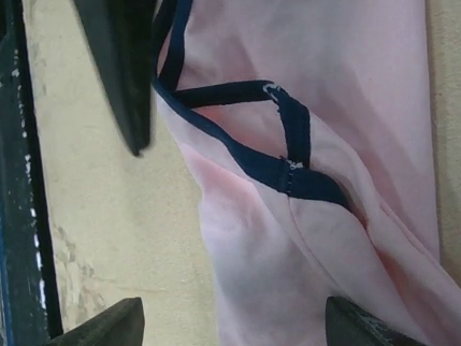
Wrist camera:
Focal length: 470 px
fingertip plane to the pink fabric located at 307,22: 3 in.
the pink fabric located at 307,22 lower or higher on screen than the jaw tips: Higher.
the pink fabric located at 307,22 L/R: Right.
